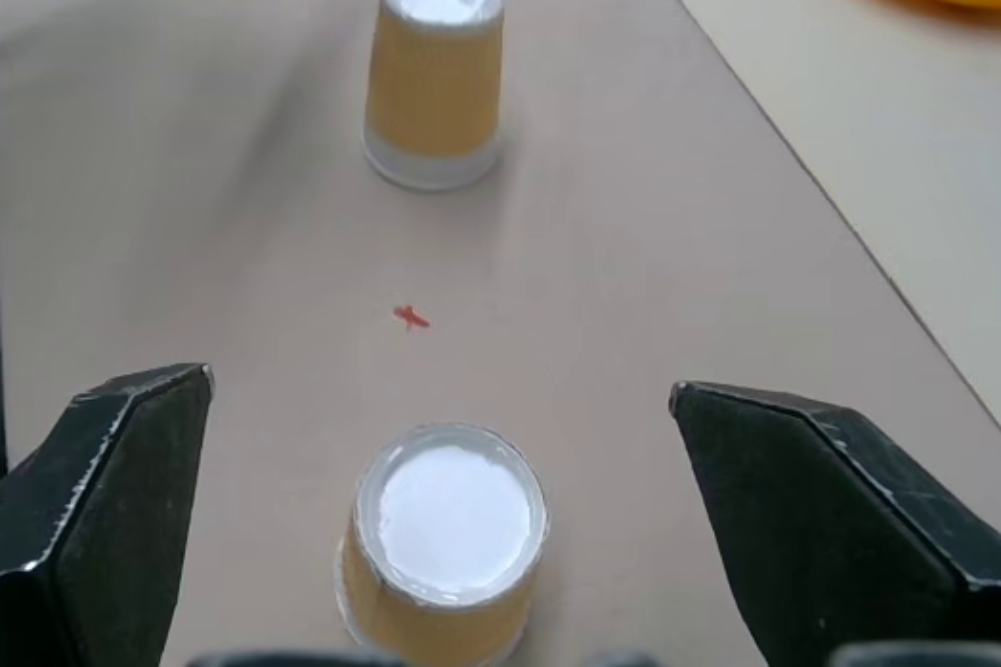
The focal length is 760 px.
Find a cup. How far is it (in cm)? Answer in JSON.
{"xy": [436, 48], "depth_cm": 30.4}
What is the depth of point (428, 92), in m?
0.319
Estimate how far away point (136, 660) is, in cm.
7.2
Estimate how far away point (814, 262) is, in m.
0.346
